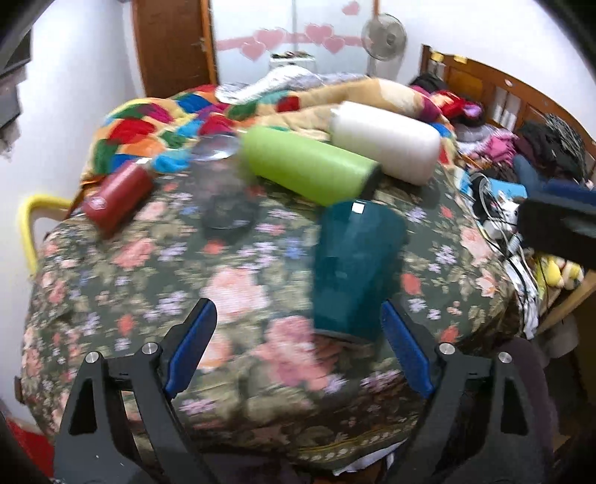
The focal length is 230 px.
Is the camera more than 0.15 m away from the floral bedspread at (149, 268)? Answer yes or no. Yes.
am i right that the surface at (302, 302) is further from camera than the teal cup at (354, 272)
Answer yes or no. Yes.
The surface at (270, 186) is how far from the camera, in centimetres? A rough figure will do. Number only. 27
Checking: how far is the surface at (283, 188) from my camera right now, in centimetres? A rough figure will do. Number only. 27
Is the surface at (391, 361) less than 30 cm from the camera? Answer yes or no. Yes.
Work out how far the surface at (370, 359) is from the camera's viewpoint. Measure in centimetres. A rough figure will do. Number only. 15
